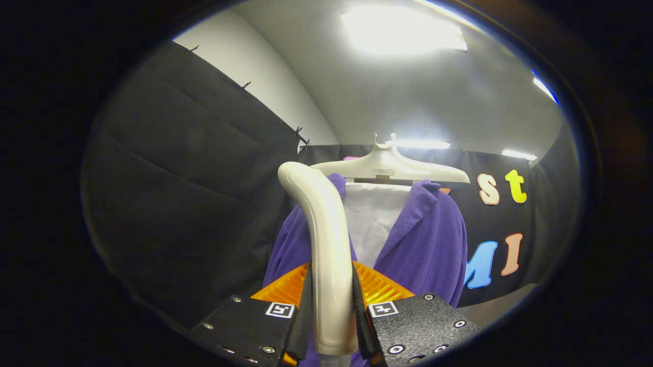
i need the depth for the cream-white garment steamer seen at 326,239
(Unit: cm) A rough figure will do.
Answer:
Around 12 cm.
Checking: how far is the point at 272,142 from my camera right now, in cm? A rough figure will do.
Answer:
Depth: 95 cm.
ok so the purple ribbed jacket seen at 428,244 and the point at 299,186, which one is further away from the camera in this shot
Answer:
The purple ribbed jacket seen at 428,244 sits farther back.
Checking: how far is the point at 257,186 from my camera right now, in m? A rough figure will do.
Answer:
0.82 m.
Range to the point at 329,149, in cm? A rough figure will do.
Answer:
About 113 cm from the camera.
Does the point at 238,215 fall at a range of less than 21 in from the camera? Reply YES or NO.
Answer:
NO.
